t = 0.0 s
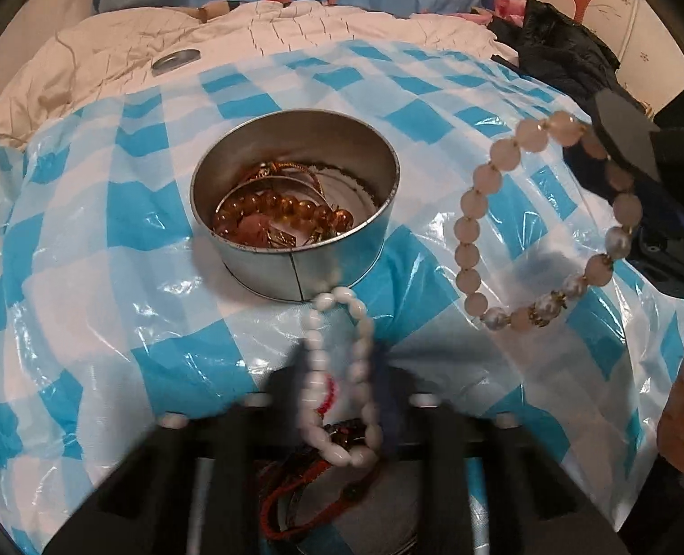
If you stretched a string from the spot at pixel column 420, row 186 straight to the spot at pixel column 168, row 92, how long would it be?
340 mm.
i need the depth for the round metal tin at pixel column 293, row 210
144 mm.
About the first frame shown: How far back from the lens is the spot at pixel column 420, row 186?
166 mm.
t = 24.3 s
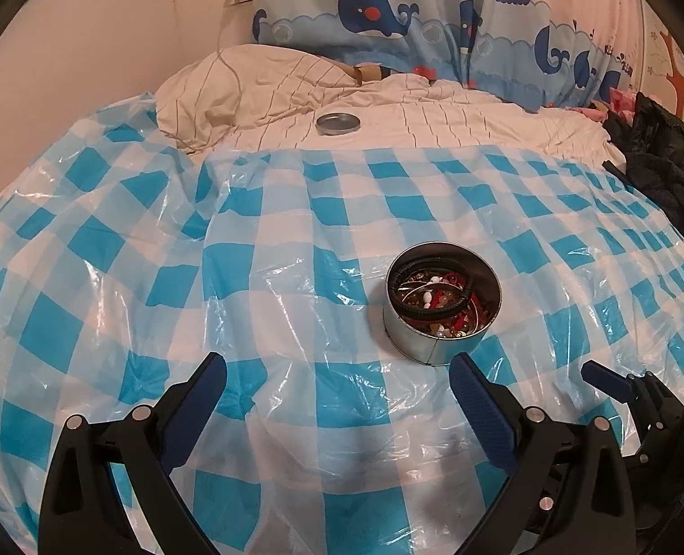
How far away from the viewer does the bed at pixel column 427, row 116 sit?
596 mm.
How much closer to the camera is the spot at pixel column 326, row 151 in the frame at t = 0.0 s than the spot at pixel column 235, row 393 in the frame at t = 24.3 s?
48 mm.
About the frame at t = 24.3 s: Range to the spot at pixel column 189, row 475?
141 mm.
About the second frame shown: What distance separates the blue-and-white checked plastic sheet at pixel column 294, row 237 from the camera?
267 mm.
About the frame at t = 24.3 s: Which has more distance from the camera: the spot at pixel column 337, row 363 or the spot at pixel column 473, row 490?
The spot at pixel column 337, row 363.
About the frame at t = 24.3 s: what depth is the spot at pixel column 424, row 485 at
149 mm.
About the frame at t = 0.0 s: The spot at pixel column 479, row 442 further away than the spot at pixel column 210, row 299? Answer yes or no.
No.
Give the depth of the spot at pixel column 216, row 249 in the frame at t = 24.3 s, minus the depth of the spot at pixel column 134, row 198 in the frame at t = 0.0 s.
110 mm.
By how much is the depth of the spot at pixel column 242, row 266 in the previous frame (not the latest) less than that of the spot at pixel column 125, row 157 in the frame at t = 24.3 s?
161 mm.
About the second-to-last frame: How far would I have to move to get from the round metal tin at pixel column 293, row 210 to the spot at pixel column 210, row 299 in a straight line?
64 mm.
